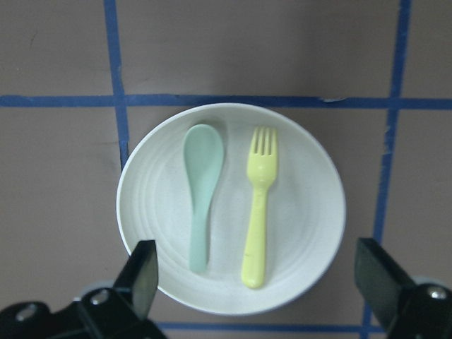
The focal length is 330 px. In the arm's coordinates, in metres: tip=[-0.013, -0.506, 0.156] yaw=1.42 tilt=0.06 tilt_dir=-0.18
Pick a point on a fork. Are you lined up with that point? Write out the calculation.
Fork: at (263, 158)
Going straight down, the gripper lands at: (248, 172)
Offset right in the picture: about 0.013 m
Offset up in the picture: about 0.012 m
Picture right, in the arm's axes = (cos(yaw), sin(yaw)) = (cos(1.42), sin(1.42)) = (0.150, 0.989)
Picture up, in the arm's axes = (-sin(yaw), cos(yaw)) = (-0.989, 0.150)
Move = offset right * picture right + offset up * picture up = 0.013 * (0.150, 0.989) + 0.012 * (-0.989, 0.150) = (-0.010, 0.015) m
Target = tip + move = (-0.013, -0.506) + (-0.010, 0.015) = (-0.023, -0.491) m
Length of the move = sqrt((-0.010)^2 + 0.015^2) = 0.018 m
Lined up (within 0.02 m)? 0.018 < 0.02, so yes
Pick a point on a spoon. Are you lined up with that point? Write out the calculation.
Spoon: at (203, 144)
Going straight down, the gripper lands at: (248, 172)
Offset right in the picture: about -0.038 m
Offset up in the picture: about 0.026 m
Picture right, in the arm's axes = (cos(yaw), sin(yaw)) = (cos(1.42), sin(1.42)) = (0.150, 0.989)
Picture up, in the arm's axes = (-sin(yaw), cos(yaw)) = (-0.989, 0.150)
Move = offset right * picture right + offset up * picture up = -0.038 * (0.150, 0.989) + 0.026 * (-0.989, 0.150) = (-0.031, -0.034) m
Target = tip + move = (-0.013, -0.506) + (-0.031, -0.034) = (-0.044, -0.540) m
Length of the move = sqrt((-0.031)^2 + (-0.034)^2) = 0.046 m
Lined up (within 0.02 m)? 0.046 >= 0.02, so no
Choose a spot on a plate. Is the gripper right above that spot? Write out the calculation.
Plate: at (306, 200)
Going straight down, the gripper lands at: (248, 172)
Offset right in the picture: about 0.057 m
Offset up in the picture: about -0.036 m
Picture right, in the arm's axes = (cos(yaw), sin(yaw)) = (cos(1.42), sin(1.42)) = (0.150, 0.989)
Picture up, in the arm's axes = (-sin(yaw), cos(yaw)) = (-0.989, 0.150)
Move = offset right * picture right + offset up * picture up = 0.057 * (0.150, 0.989) + (-0.036) * (-0.989, 0.150) = (0.044, 0.051) m
Target = tip + move = (-0.013, -0.506) + (0.044, 0.051) = (0.031, -0.455) m
Length of the move = sqrt(0.044^2 + 0.051^2) = 0.067 m
Lined up (within 0.02 m)? 0.067 >= 0.02, so no
